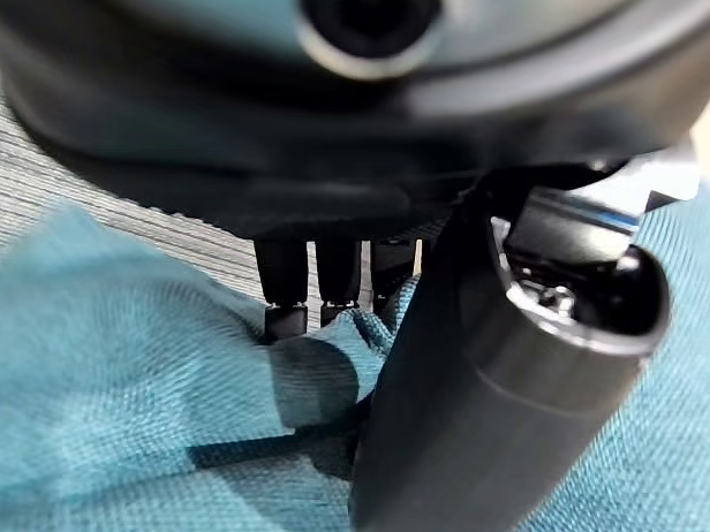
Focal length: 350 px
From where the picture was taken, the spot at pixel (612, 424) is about nine centimetres away.
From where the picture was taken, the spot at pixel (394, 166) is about six centimetres away.
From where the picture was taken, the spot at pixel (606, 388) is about five centimetres away.
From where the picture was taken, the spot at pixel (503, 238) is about six centimetres away.
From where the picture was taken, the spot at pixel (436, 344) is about seven centimetres away.
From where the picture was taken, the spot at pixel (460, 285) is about six centimetres away.
